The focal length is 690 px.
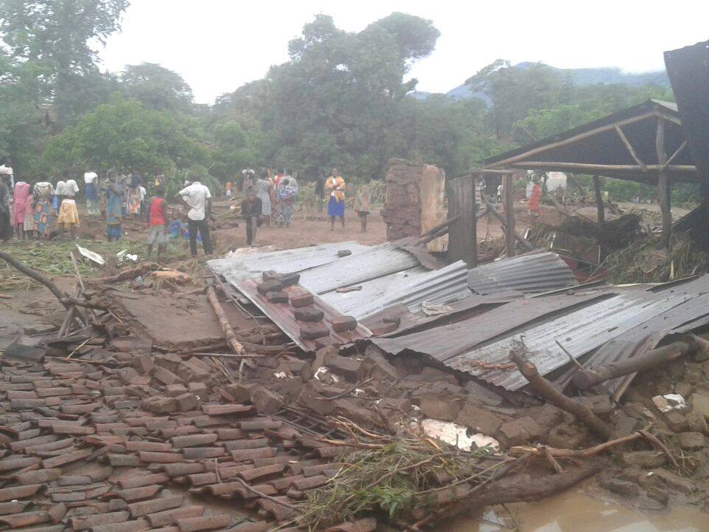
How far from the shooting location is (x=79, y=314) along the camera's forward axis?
847 centimetres

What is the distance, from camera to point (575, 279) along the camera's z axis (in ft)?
30.6

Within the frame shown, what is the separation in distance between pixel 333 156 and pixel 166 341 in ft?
78.9

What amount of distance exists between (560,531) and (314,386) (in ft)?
8.35

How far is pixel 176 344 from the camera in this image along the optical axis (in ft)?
24.8

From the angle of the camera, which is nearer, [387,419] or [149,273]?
[387,419]

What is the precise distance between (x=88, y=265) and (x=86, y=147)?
8.54 metres

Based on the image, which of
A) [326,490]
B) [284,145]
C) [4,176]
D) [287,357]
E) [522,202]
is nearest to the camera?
[326,490]

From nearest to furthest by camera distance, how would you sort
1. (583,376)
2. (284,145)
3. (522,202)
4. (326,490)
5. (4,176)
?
(326,490) → (583,376) → (4,176) → (522,202) → (284,145)

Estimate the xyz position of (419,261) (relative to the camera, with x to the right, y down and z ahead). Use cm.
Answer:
(95, -6, 1003)

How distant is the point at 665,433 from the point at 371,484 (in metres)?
2.69

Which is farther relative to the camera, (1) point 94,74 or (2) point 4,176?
(1) point 94,74

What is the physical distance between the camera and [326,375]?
6.94 metres

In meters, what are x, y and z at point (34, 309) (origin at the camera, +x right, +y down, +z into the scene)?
(-4.73, 0.65, 10.01)

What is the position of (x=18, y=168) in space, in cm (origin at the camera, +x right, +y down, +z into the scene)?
(-1314, -383, 2649)

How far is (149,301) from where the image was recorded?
337 inches

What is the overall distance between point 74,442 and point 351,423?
2.17 meters

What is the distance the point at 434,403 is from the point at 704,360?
2661 mm

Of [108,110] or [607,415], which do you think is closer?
[607,415]

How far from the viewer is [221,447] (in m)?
5.23

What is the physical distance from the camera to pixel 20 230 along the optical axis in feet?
55.6

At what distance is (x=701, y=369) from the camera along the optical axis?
21.3 ft

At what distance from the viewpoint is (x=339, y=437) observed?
555 cm
